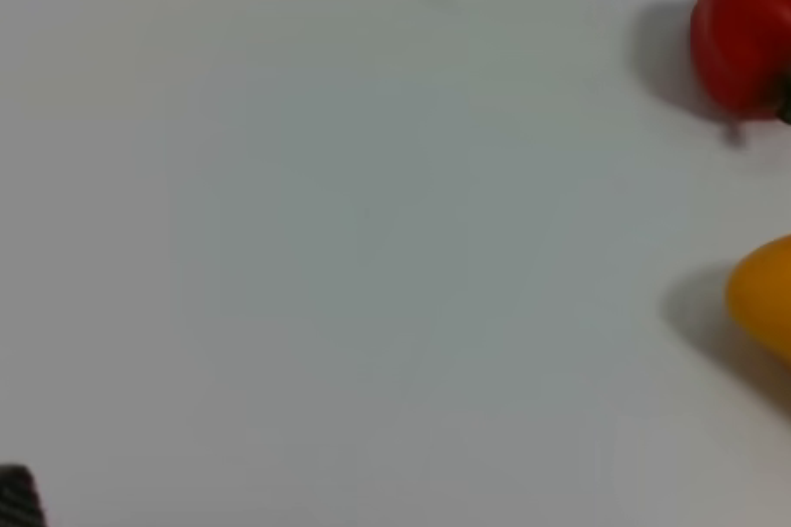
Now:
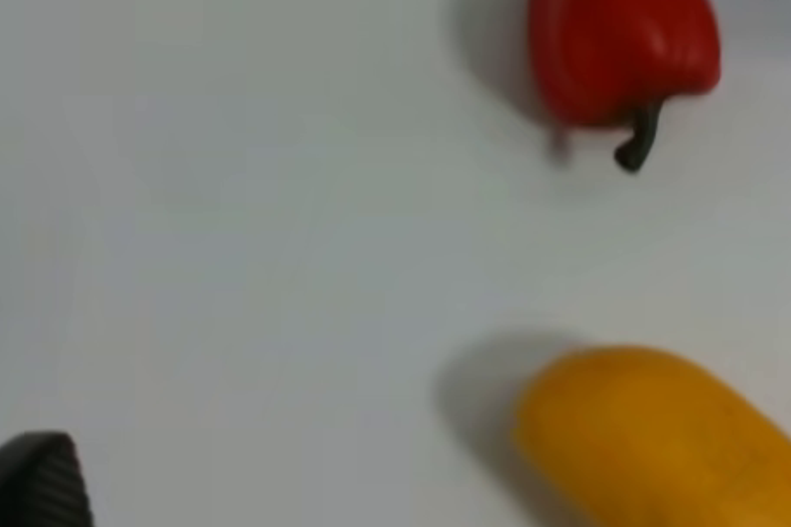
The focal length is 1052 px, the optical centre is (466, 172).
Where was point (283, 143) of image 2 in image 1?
[512, 153]
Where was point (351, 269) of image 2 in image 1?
[576, 229]
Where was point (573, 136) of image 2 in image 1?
[744, 125]
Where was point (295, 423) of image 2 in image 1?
[549, 332]
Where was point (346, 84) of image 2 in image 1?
[554, 112]
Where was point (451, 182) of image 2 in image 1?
[647, 166]
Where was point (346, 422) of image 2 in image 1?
[589, 329]
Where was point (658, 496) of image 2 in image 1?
out of view
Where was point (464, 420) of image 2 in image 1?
[686, 324]
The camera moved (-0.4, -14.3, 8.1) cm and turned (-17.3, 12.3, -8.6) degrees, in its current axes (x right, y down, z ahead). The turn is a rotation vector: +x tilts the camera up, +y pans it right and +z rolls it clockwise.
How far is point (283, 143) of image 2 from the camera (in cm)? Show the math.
Same point in image 1: (512, 153)
Lens distortion: small
With the camera's turn undone = (512, 153) rotated by (17.3, -12.3, 8.6) degrees = (308, -189)
Disparity in y = -189 - 143 = -332 px
Pixels from centre = -189 - 172 = -361 px
Depth = (focal length × move down - pixels from centre × move ahead) / disparity = (1052 × (-14.3) - (-361) × 8.1) / (-332) = (-15043.6 - (-2924.1)) / (-332) = -12119.5 / (-332) = 36.5 cm
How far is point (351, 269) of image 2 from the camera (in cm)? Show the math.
Same point in image 1: (576, 229)
Lens distortion: small
With the camera's turn undone = (576, 229) rotated by (17.3, -12.3, 8.6) degrees = (363, -95)
Disparity in y = -95 - 269 = -364 px
Pixels from centre = -95 - 172 = -267 px
Depth = (focal length × move down - pixels from centre × move ahead) / disparity = (1052 × (-14.3) - (-267) × 8.1) / (-364) = (-15043.6 - (-2162.7)) / (-364) = -12880.9 / (-364) = 35.4 cm
